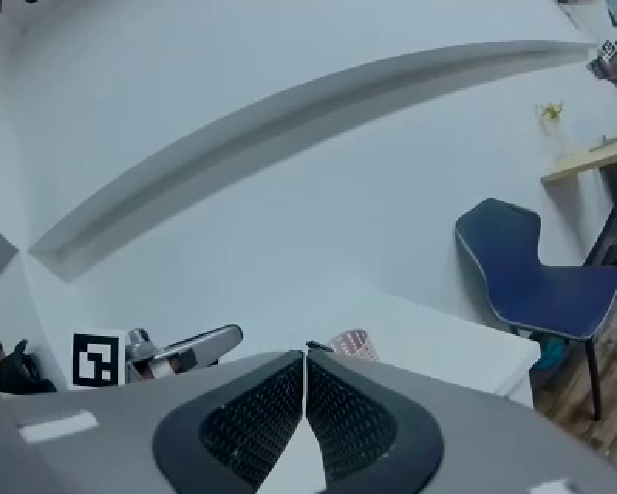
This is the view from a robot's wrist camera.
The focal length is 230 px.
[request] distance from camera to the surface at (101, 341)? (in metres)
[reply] 0.178 metres
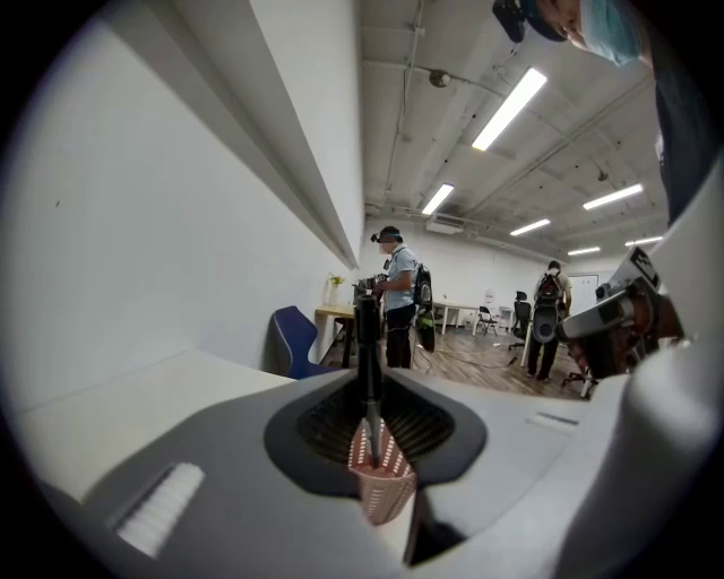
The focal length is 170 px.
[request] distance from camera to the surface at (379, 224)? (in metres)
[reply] 4.427 metres
